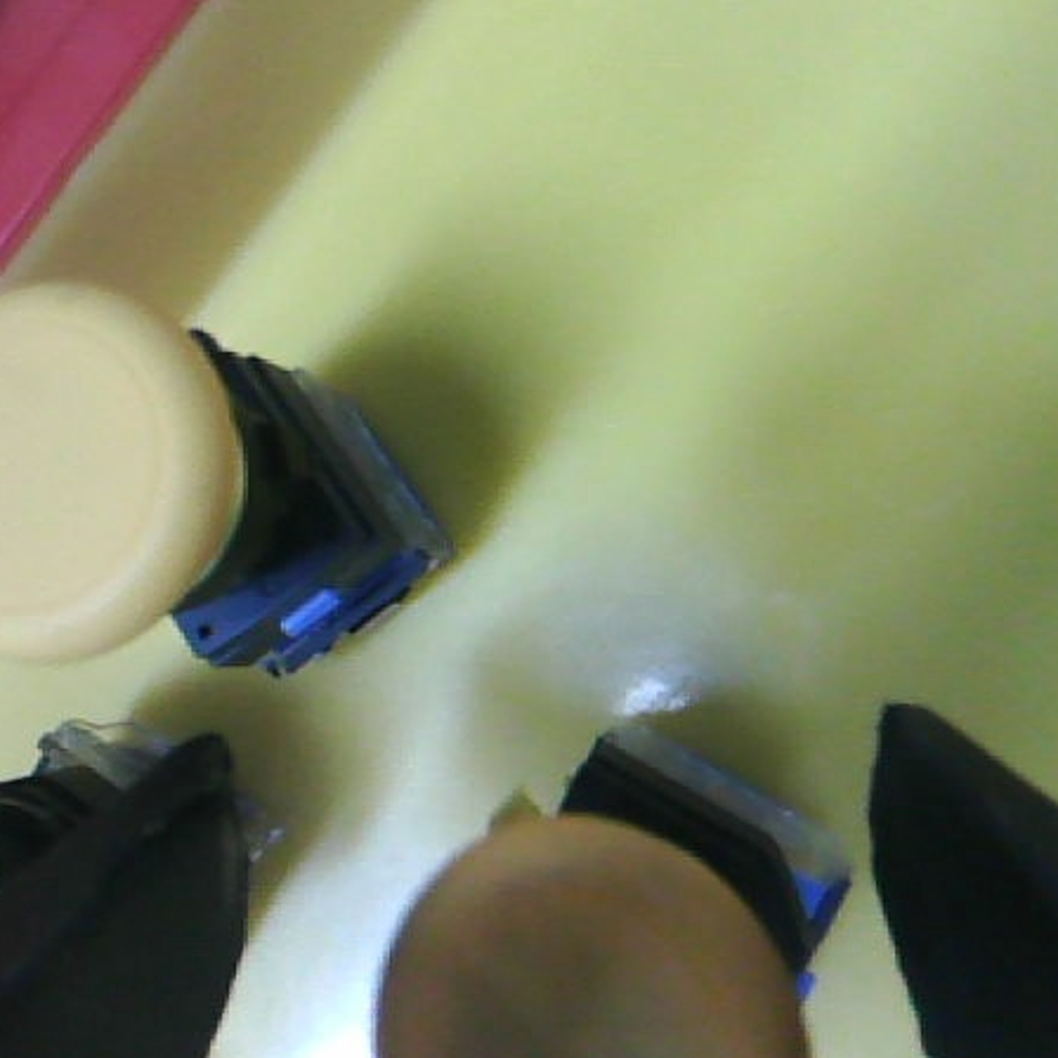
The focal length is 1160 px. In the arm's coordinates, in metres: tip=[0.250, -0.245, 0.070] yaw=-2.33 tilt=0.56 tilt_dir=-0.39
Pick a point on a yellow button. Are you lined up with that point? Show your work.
Yellow button: pixel (598, 959)
Going straight down, the gripper lands at: (572, 813)
Gap right in the picture ~ 0.007 m
Gap up in the picture ~ -0.009 m
Picture right, in the arm's axes = (cos(yaw), sin(yaw)) = (cos(-2.33), sin(-2.33)) = (-0.688, -0.725)
Picture up, in the arm's axes = (-sin(yaw), cos(yaw)) = (0.725, -0.688)
Move = gap right * picture right + gap up * picture up = 0.007 * (-0.688, -0.725) + (-0.009) * (0.725, -0.688) = (-0.011, 0.001) m
Target = tip + move = (0.250, -0.245) + (-0.011, 0.001) = (0.239, -0.244) m
Length of the move = sqrt((-0.011)**2 + 0.001**2) = 0.011 m
Lined up (within 0.02 m)? 0.011 < 0.02, so yes
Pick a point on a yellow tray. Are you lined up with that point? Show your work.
Yellow tray: pixel (929, 286)
Going straight down, the gripper lands at: (572, 813)
Gap right in the picture ~ 0.044 m
Gap up in the picture ~ 0.070 m
Picture right, in the arm's axes = (cos(yaw), sin(yaw)) = (cos(-2.33), sin(-2.33)) = (-0.688, -0.725)
Picture up, in the arm's axes = (-sin(yaw), cos(yaw)) = (0.725, -0.688)
Move = gap right * picture right + gap up * picture up = 0.044 * (-0.688, -0.725) + 0.070 * (0.725, -0.688) = (0.020, -0.080) m
Target = tip + move = (0.250, -0.245) + (0.020, -0.080) = (0.270, -0.325) m
Length of the move = sqrt(0.020**2 + (-0.080)**2) = 0.082 m
Lined up (within 0.02 m)? 0.082 >= 0.02, so no
